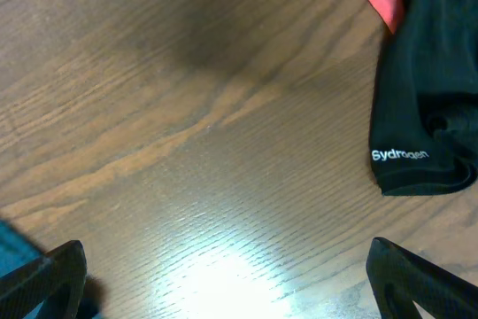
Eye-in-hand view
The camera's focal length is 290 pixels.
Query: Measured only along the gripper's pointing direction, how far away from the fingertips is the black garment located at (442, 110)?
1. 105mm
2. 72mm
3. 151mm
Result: 3.
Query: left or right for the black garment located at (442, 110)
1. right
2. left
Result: 1.
